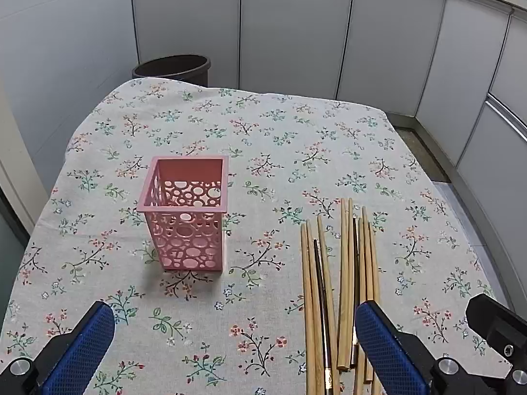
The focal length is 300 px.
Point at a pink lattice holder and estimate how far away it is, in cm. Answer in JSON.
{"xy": [181, 197], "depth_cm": 32.8}
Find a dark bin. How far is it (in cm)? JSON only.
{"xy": [176, 66], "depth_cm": 94.0}
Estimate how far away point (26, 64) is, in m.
0.423
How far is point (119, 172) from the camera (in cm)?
42.7
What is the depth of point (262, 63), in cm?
101.8
